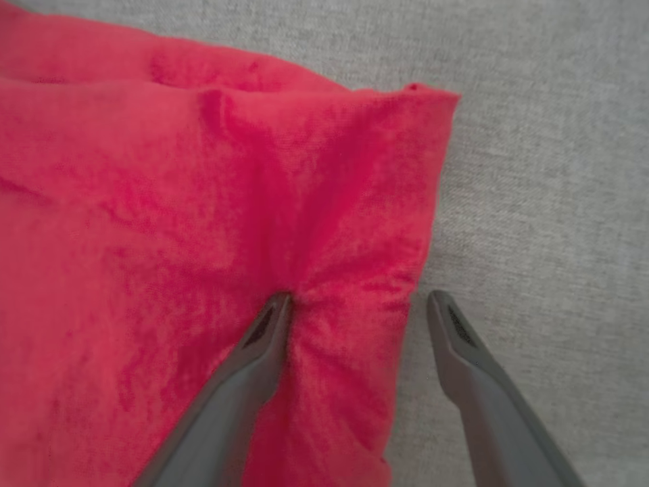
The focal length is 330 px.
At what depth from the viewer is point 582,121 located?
97 millimetres

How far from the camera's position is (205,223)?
97 millimetres

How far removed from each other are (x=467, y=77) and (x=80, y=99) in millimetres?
116

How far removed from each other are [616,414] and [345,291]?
0.091 meters

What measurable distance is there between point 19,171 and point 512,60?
0.157m

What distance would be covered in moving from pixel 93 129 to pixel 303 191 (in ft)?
0.208

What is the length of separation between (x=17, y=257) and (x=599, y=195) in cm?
18.1

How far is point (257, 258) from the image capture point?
99mm

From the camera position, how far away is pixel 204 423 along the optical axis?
0.214 ft

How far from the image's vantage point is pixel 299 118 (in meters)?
0.089

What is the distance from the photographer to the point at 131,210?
10.2 centimetres

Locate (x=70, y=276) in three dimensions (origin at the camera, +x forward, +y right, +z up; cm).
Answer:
(10.6, -7.7, -1.0)

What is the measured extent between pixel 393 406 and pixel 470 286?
0.042 meters

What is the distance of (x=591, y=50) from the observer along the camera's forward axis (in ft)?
0.323

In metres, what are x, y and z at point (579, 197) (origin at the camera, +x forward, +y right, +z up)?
(0.096, 0.077, 0.014)

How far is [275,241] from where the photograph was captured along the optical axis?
0.099 metres

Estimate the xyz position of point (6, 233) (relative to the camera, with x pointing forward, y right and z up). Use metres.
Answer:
(0.110, -0.101, 0.003)

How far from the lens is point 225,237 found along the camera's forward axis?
9.7 centimetres
